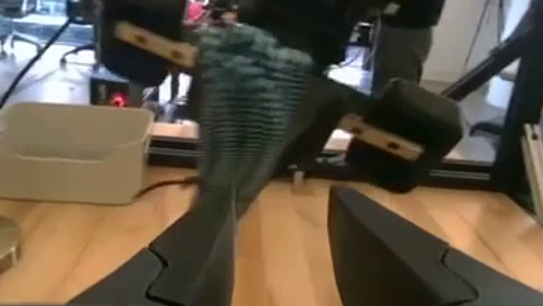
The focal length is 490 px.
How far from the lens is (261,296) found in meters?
0.45

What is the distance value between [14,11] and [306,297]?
4057mm

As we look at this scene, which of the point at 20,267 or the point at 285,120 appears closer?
the point at 285,120

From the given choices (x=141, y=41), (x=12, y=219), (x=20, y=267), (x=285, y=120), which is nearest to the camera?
(x=285, y=120)

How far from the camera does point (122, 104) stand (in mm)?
2431

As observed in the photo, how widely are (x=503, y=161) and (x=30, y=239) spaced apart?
62.7 cm

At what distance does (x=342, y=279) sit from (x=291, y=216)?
0.50 m

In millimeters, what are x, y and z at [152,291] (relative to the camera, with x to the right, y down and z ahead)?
(-15, 17, 61)

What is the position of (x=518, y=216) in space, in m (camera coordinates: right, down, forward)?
(0.323, 0.083, 0.663)

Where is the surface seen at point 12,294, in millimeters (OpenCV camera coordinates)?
(-221, 121, 407)

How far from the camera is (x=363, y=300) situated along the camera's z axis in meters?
0.09

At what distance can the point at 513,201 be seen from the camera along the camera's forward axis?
2.324 ft

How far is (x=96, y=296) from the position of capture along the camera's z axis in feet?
0.20

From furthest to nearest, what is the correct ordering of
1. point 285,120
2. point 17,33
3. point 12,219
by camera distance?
point 17,33 > point 12,219 > point 285,120

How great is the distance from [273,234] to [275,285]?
0.297ft

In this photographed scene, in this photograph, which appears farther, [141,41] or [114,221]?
[114,221]

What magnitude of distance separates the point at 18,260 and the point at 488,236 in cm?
52.2

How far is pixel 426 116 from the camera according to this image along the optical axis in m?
0.23

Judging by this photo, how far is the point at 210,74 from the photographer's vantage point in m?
0.21

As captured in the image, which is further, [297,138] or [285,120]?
[297,138]

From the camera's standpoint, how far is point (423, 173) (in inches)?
10.09

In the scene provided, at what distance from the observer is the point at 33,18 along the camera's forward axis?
379.0 cm

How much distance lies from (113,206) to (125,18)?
373 mm
